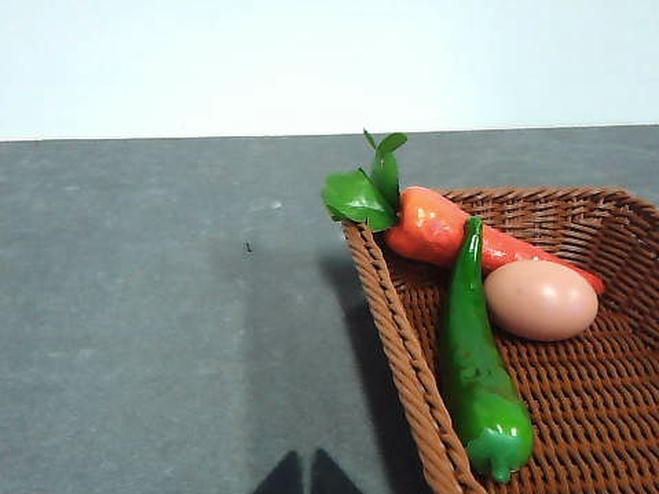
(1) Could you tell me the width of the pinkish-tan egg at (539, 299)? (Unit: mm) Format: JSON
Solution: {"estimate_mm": 58}
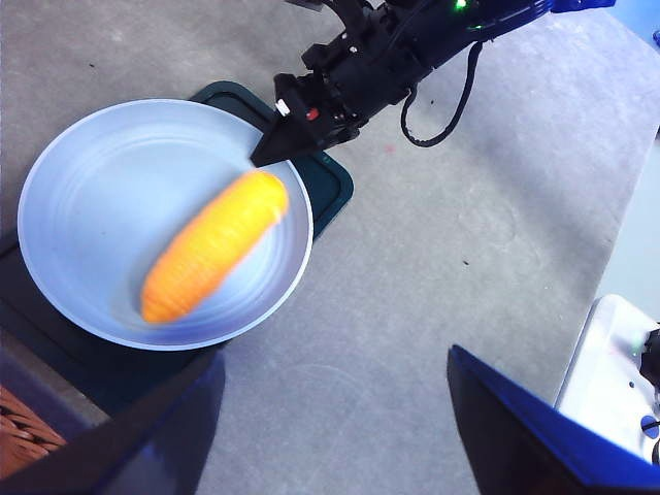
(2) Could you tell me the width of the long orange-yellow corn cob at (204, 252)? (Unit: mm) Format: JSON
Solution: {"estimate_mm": 45}
